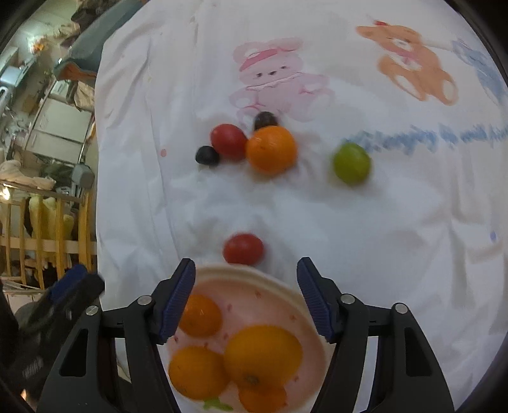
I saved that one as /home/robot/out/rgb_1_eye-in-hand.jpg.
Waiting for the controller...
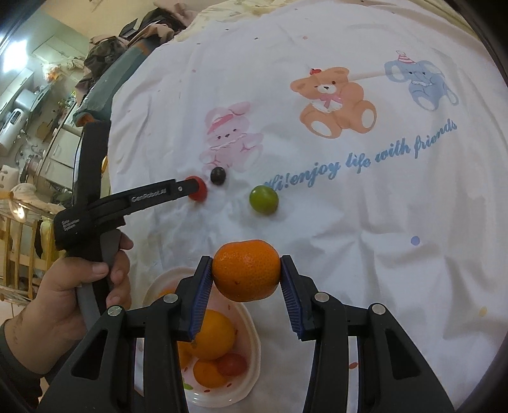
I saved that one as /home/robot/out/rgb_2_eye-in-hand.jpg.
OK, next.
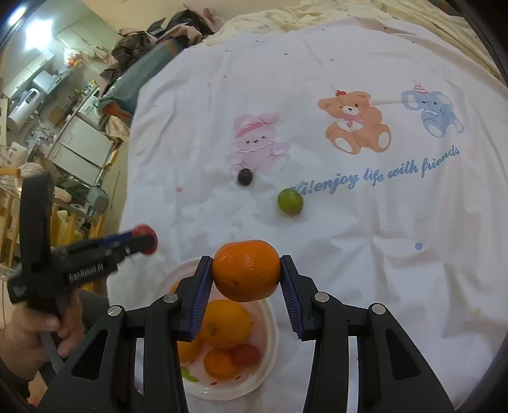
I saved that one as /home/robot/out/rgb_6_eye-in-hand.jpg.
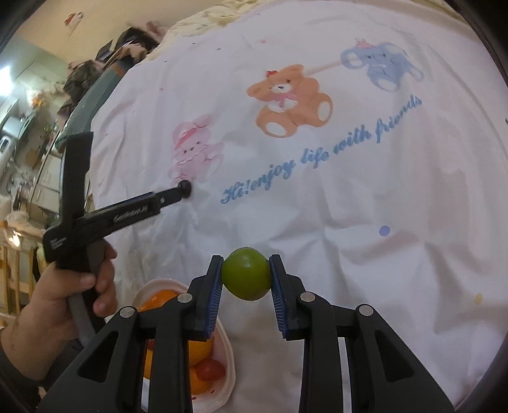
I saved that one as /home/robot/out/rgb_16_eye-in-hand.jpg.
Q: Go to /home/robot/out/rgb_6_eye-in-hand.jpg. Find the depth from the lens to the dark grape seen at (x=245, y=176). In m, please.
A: about 0.296 m
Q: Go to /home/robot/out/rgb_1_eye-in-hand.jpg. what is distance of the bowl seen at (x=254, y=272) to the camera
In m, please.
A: about 0.142 m
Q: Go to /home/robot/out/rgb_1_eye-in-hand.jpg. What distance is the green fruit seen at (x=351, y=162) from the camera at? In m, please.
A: about 0.123 m
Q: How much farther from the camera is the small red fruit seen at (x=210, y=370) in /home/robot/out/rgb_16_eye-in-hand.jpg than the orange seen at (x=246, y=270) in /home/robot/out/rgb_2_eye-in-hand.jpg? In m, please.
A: 0.052 m
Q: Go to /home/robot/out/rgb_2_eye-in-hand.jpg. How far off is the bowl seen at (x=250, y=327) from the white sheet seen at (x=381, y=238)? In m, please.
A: about 0.156 m
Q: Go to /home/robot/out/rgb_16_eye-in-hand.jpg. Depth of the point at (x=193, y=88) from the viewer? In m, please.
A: about 0.352 m
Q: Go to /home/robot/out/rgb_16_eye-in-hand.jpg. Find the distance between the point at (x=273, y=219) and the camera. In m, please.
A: about 0.196 m
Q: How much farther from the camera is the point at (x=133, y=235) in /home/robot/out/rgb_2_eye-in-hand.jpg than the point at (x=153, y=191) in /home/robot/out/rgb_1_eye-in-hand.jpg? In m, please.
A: 0.100 m
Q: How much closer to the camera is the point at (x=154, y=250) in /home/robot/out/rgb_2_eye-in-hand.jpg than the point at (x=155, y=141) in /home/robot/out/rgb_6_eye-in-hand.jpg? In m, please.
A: 0.139 m
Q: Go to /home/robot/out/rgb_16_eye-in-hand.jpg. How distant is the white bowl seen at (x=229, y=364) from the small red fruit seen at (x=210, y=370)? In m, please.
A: about 0.023 m
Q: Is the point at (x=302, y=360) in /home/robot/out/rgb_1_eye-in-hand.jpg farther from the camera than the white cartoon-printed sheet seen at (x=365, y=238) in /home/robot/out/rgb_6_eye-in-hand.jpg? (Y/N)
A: N
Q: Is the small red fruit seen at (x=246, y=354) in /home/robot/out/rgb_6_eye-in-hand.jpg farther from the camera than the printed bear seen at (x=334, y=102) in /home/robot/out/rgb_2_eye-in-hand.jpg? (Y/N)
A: N
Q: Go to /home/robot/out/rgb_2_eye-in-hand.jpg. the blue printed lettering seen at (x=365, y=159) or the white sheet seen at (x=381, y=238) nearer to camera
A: the white sheet
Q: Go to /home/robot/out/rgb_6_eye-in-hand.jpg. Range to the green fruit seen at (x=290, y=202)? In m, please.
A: about 0.233 m
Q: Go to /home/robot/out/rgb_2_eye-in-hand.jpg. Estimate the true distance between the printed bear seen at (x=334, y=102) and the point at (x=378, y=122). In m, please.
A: about 0.067 m
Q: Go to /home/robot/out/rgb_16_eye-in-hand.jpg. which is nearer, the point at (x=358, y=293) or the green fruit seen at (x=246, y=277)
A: the green fruit seen at (x=246, y=277)
